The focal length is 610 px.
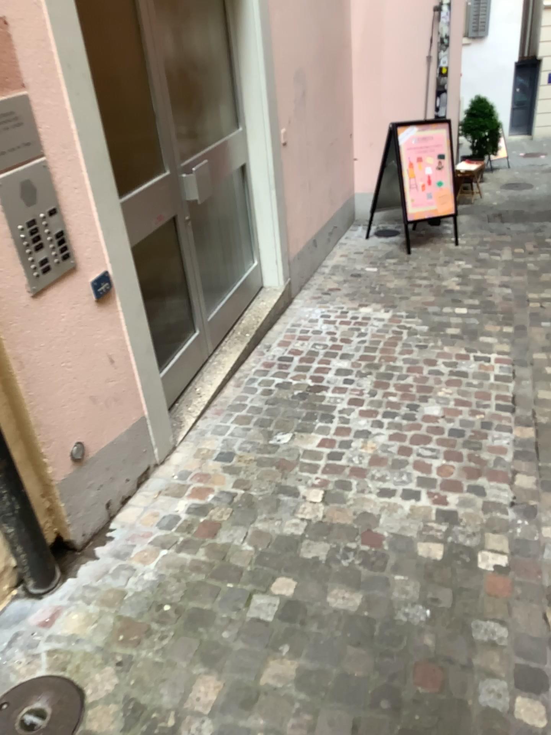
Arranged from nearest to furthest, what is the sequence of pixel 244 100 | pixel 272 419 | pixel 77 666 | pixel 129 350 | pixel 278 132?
1. pixel 77 666
2. pixel 129 350
3. pixel 272 419
4. pixel 244 100
5. pixel 278 132

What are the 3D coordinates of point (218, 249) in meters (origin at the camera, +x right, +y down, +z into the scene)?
(-0.35, -0.68, 3.73)

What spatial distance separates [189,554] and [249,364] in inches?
64.8

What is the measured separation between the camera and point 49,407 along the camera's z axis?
1.98 meters

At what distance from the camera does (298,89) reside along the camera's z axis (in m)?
4.46

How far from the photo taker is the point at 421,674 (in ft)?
5.56

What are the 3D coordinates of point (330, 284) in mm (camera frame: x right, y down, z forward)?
(448, -605, 4875)

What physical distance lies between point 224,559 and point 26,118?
5.13ft

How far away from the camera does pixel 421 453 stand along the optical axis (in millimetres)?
2732

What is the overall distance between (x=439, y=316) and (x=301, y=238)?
51.6 inches

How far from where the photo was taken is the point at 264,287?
4312mm

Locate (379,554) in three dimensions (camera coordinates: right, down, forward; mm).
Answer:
(370, 688, 2146)

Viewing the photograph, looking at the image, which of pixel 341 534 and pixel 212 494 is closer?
pixel 341 534

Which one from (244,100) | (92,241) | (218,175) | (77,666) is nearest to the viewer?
(77,666)

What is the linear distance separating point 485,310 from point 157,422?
8.68ft

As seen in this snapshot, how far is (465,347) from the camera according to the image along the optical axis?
3.75 meters

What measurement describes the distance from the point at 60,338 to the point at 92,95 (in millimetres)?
823

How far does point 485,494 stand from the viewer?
2430 millimetres

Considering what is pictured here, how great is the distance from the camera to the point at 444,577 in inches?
79.6

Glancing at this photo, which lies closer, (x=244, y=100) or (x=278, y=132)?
(x=244, y=100)

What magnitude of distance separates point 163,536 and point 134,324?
2.74 ft

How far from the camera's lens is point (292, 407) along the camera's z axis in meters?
3.19

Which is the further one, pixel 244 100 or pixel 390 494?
pixel 244 100
